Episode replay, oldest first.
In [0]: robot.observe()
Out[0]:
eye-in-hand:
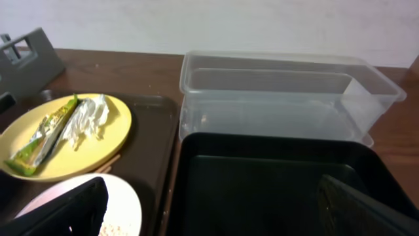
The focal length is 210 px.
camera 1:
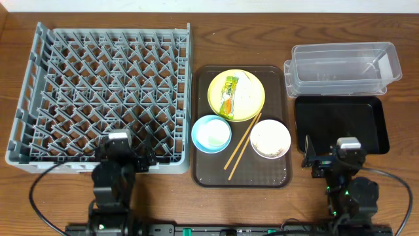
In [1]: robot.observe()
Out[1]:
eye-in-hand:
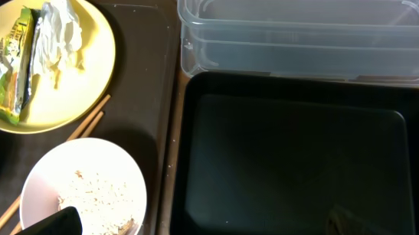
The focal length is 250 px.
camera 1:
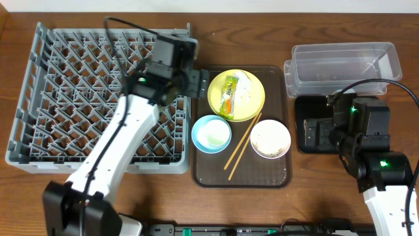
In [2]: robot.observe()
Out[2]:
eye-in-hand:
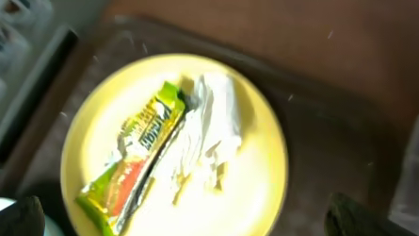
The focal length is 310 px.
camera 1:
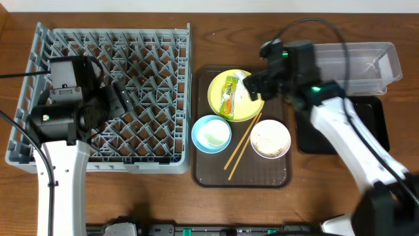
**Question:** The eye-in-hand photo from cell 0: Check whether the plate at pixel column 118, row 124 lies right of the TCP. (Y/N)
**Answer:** N

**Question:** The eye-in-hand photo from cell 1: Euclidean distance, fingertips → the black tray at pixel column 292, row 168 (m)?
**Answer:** That's about 0.214m.

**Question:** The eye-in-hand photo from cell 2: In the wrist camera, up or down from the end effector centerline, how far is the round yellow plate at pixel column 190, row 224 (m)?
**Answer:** About 0.116m down.

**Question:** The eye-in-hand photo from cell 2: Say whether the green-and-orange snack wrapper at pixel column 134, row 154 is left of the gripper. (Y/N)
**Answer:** Y

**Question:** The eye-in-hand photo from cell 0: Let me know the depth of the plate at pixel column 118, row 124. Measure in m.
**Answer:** Close to 0.360m.

